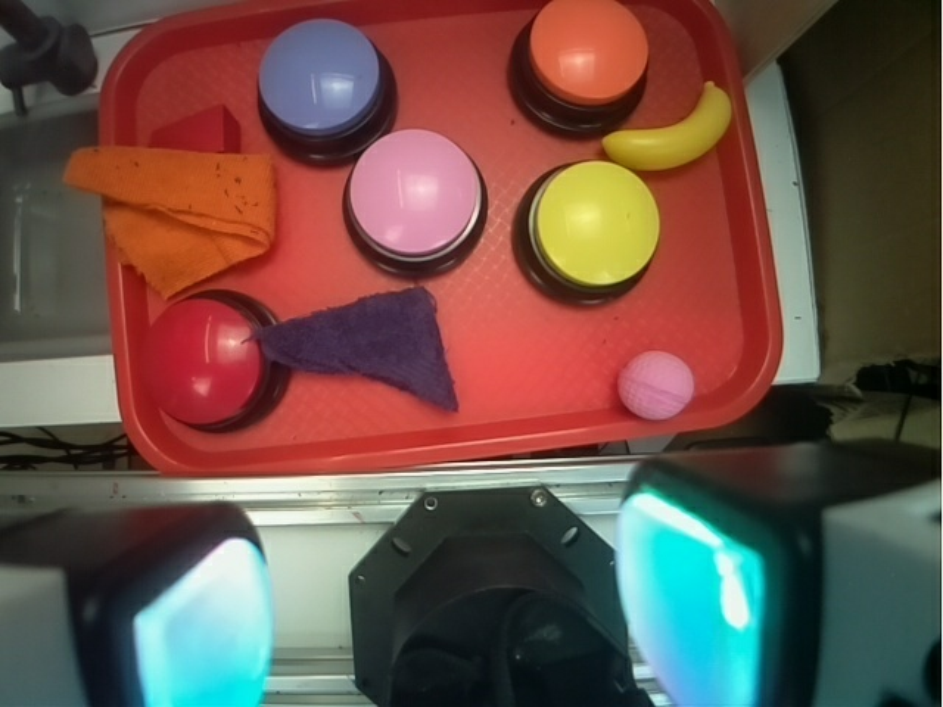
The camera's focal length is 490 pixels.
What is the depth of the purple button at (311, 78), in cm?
28.4
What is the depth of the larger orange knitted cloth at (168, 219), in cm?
28.4
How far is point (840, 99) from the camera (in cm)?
30.7
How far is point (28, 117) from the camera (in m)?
0.303
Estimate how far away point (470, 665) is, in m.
0.194
